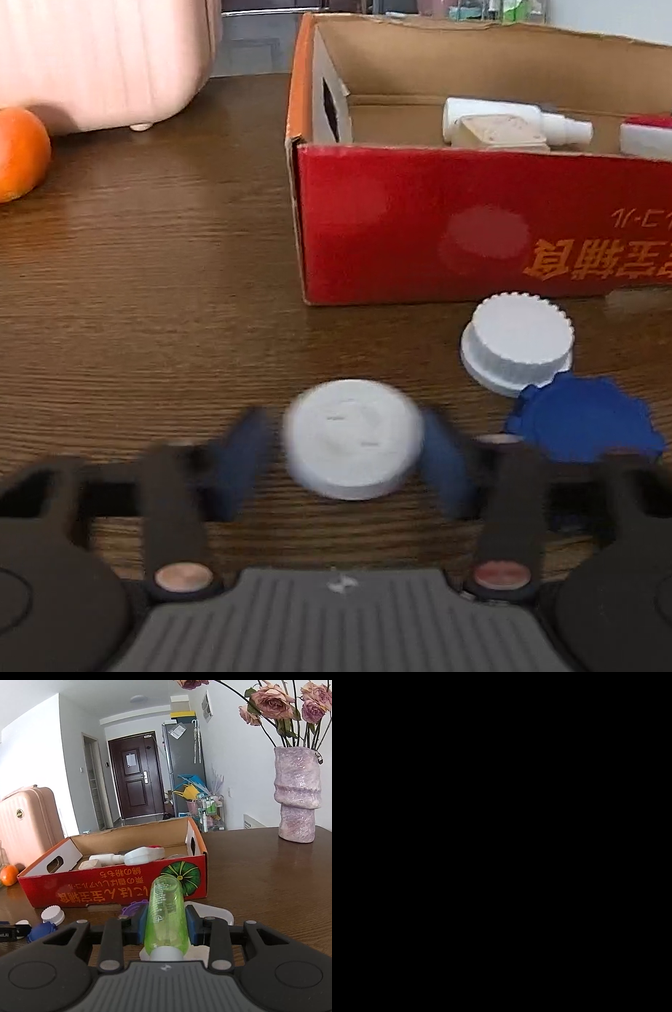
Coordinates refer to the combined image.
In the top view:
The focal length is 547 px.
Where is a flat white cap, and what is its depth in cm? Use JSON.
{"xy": [353, 437], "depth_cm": 14.4}
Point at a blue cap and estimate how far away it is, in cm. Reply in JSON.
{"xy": [580, 418], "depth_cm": 15.2}
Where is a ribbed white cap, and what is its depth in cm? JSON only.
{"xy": [516, 338], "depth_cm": 18.0}
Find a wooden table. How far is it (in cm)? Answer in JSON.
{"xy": [115, 310], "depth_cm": 21.5}
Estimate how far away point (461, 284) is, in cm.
20.8
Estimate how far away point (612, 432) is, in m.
0.15
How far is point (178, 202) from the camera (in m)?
0.28
